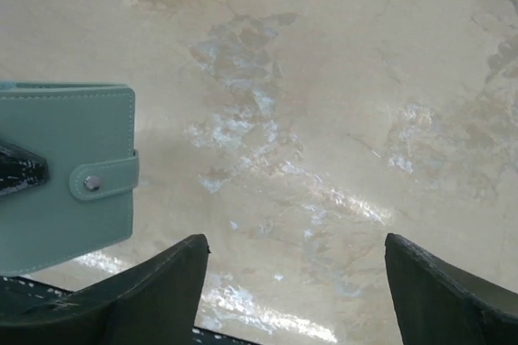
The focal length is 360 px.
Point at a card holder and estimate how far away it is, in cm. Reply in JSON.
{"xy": [51, 204], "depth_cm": 19.0}
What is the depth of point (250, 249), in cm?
36.9
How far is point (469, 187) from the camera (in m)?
0.399
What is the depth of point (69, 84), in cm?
17.9
